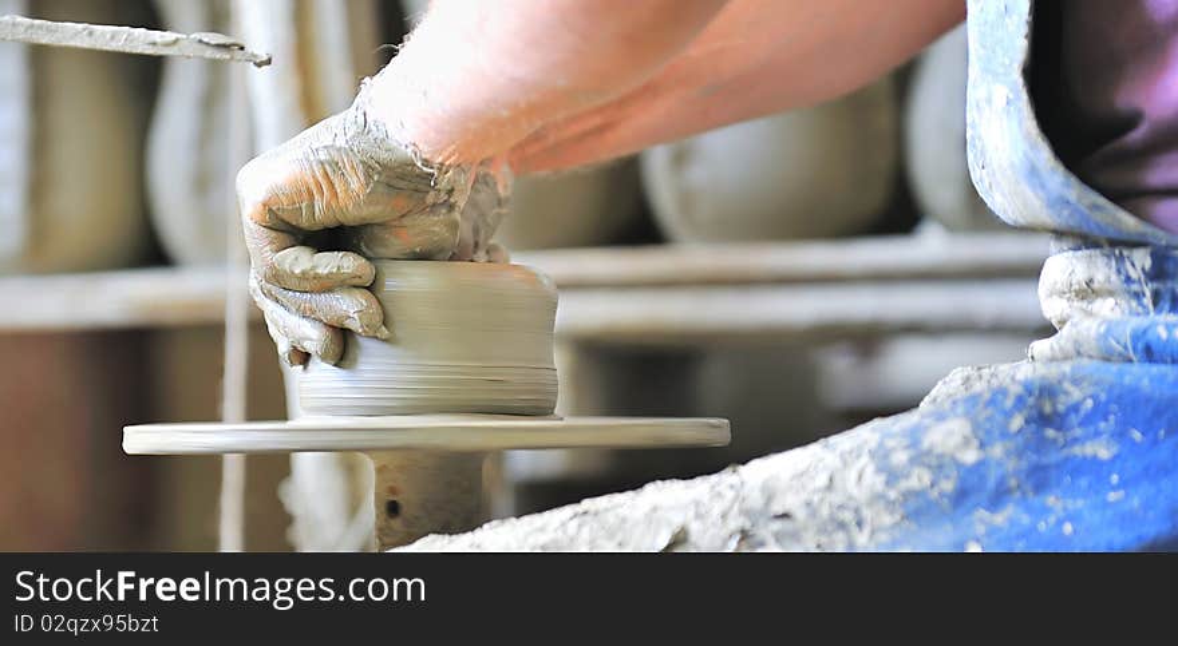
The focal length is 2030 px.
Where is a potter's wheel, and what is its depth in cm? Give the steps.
Location: (423, 436)
Edge pixels: (123, 436), (728, 431)
Span in the image = √((728 - 123)² + (436 - 431)²) = 605 px
Actual span ≈ 32.0 cm
Distance from the camera = focal length · actual span / span in the image = 2030 · 32.0 / 605 = 107.4 cm
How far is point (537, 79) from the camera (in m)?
0.995
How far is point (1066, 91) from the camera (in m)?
1.001
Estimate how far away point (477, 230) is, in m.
1.214
